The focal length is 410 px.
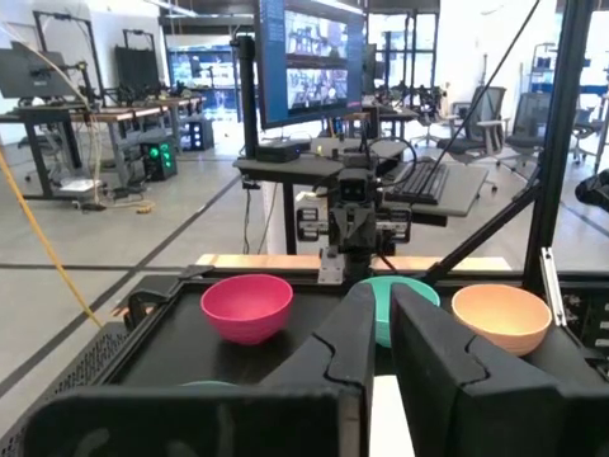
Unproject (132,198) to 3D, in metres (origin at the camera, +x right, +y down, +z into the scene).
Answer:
(-1.821, -0.318, 4.574)

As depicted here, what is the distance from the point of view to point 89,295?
2.63 metres

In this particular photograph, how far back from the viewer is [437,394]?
6.7 centimetres

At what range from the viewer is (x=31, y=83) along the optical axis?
13.250 ft

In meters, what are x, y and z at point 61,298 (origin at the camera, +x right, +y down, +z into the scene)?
(-1.445, 0.423, 2.588)

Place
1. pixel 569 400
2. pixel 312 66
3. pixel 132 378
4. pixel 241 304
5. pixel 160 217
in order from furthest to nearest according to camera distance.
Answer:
pixel 160 217, pixel 312 66, pixel 241 304, pixel 132 378, pixel 569 400

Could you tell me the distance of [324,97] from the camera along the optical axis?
1.54 metres

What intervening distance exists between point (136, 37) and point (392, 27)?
10.946 feet

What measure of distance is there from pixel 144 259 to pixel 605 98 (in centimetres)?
506.9

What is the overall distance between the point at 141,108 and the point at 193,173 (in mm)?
991

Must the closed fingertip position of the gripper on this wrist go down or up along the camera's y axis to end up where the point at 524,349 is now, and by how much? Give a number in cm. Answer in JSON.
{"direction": "down", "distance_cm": 15.8}

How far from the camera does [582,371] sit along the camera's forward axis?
57.5 cm

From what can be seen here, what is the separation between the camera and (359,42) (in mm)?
1720

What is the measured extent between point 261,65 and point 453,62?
4662 millimetres

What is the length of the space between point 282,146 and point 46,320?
71.50 inches

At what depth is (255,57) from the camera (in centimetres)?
124.4

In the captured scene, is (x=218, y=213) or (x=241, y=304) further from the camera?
(x=218, y=213)

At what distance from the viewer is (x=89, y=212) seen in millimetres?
4145

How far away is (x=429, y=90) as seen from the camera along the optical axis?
4.77m

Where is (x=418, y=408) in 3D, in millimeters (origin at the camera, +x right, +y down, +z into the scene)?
(22, 35, 78)

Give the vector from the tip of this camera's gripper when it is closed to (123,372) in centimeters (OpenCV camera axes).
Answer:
(-29.3, 19.8, 53.8)

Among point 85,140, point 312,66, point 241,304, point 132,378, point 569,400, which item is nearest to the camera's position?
point 569,400

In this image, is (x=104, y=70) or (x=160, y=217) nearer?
(x=160, y=217)

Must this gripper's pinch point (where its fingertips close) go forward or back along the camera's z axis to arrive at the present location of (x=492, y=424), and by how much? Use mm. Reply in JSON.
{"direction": "back", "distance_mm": 61}

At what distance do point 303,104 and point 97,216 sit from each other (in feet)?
10.77

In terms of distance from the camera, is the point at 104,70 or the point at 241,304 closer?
the point at 241,304

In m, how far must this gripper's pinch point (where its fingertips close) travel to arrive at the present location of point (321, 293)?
0.74
